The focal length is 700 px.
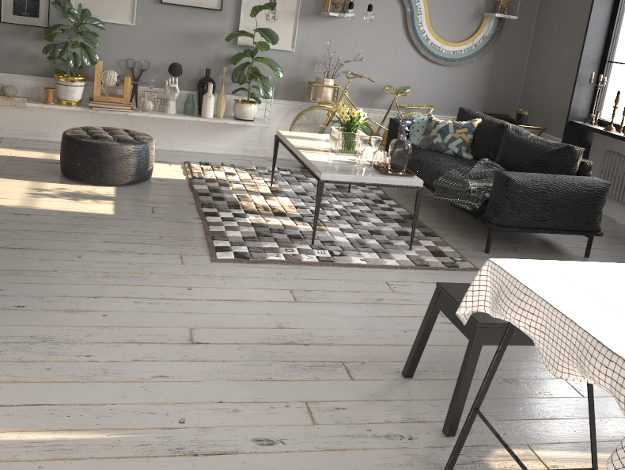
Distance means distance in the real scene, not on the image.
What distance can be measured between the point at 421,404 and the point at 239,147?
452 centimetres

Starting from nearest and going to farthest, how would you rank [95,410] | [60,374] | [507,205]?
[95,410] < [60,374] < [507,205]

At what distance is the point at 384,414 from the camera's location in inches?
112

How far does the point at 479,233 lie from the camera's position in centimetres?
549

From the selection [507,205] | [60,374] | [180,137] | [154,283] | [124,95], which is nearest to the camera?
[60,374]

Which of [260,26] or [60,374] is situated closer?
[60,374]

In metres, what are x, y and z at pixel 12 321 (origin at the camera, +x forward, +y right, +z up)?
(3.14, -1.34, -0.38)

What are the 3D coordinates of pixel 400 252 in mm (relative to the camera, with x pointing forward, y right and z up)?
(4716, 588, -113)

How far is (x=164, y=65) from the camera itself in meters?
6.59

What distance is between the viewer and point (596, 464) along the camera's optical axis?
2.23m

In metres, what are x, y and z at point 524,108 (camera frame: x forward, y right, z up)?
(7.53, 2.30, 1.37)

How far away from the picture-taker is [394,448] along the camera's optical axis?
264 cm

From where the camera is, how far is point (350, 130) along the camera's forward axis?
16.8ft

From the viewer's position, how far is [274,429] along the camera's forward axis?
264cm

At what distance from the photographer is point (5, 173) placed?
5307 millimetres

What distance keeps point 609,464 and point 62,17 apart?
599 centimetres

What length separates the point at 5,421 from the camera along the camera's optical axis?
246 centimetres

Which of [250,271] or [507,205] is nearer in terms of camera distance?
[250,271]

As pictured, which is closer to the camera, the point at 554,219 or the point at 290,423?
the point at 290,423

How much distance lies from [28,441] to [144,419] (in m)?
0.40

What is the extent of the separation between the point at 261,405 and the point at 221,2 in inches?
186

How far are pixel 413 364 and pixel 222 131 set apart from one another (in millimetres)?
4352

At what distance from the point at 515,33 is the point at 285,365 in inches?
218
